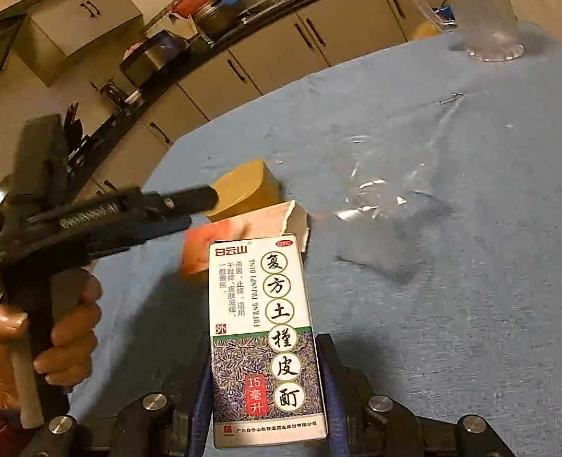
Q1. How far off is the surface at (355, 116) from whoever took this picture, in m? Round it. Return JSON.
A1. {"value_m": 0.32}

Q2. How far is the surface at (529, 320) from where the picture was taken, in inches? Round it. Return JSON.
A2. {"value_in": 5}

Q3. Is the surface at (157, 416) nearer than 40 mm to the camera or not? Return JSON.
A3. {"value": false}

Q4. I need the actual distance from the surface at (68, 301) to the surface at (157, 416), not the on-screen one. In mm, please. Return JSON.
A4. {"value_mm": 148}

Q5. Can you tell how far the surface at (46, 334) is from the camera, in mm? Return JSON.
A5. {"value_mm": 153}

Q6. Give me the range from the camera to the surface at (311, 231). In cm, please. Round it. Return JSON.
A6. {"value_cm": 24}

